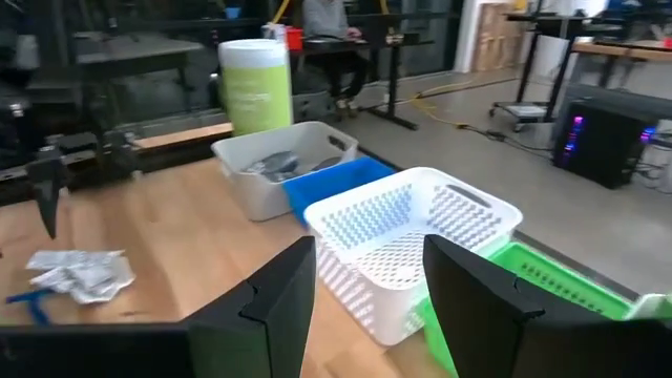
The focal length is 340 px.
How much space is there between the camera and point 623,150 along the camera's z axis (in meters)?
2.195

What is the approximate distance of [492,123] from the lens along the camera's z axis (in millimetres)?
3406

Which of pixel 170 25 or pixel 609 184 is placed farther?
pixel 170 25

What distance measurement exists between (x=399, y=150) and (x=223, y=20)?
6.732ft

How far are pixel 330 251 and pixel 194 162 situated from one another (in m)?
0.445

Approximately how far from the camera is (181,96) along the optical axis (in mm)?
3319

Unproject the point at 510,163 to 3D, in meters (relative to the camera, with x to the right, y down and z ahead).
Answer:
(1.307, -0.197, 2.638)

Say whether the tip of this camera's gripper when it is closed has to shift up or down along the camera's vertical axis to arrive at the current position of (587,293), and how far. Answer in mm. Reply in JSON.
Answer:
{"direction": "down", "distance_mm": 77}

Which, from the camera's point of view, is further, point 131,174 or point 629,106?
point 629,106

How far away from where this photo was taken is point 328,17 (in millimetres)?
2874

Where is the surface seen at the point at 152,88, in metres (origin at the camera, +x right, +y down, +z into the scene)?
(-1.787, -0.939, 3.175)

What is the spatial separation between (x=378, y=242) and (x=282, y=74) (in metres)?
0.324

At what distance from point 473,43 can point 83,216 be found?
5.418 m

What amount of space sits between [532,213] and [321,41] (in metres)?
1.820

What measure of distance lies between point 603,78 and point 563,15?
61.7 centimetres

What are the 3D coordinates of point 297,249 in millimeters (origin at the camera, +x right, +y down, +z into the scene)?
(-12, 16, 92)

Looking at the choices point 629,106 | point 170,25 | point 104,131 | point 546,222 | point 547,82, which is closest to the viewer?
point 104,131

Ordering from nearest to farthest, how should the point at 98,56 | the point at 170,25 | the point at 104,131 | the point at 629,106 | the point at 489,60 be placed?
the point at 104,131
the point at 98,56
the point at 629,106
the point at 170,25
the point at 489,60

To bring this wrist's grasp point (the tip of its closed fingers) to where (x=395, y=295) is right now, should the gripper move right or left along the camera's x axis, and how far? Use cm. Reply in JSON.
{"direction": "right", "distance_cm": 3.1}

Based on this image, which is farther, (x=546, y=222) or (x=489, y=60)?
(x=489, y=60)

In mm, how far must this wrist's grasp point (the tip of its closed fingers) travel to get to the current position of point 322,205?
261

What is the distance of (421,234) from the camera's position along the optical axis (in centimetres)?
45.7

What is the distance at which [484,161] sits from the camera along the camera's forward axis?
2.673m

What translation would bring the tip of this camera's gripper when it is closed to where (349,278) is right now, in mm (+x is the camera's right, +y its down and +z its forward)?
(-5, 63, 200)

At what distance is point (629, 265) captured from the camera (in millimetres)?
1664

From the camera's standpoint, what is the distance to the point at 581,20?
2.571 m

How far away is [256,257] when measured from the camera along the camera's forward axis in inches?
16.54
